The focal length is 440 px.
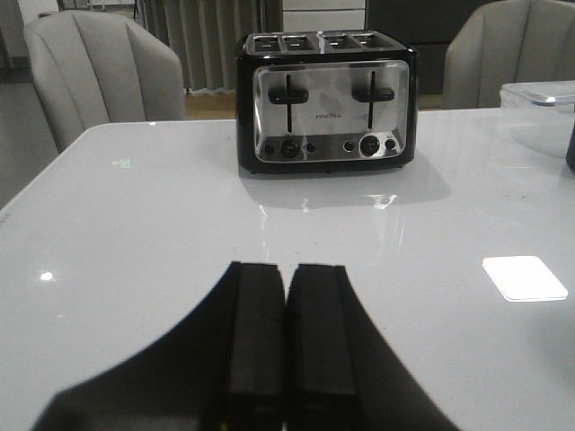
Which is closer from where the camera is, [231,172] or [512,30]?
[231,172]

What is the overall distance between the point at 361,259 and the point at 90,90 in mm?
1226

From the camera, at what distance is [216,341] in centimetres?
8.0

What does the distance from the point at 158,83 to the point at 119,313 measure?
4.092ft

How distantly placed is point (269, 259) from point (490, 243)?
24.0 centimetres

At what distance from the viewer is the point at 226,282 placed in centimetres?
10.4

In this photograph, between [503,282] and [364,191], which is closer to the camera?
[503,282]

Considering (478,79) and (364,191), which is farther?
(478,79)

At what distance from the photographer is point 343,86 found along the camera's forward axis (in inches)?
23.42

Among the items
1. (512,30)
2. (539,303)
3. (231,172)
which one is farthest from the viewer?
(512,30)

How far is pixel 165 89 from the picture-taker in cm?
151.7

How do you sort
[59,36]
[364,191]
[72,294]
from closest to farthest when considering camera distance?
[72,294], [364,191], [59,36]

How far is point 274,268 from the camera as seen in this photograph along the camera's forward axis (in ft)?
0.367

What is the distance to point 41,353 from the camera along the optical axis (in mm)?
356

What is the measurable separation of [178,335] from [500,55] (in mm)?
1776

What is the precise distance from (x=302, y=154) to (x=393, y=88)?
0.502 ft

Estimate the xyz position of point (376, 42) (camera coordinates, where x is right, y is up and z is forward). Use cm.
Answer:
(13.4, 23.1, 67.0)

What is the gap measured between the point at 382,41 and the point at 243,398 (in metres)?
0.663

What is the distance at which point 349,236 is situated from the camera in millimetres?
501

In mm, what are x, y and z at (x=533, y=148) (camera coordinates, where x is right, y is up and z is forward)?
(398, 76, 722)

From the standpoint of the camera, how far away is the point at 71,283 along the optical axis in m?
0.437

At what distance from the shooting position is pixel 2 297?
0.419 metres

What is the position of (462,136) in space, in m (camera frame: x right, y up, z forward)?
(0.309, 0.106, 0.786)
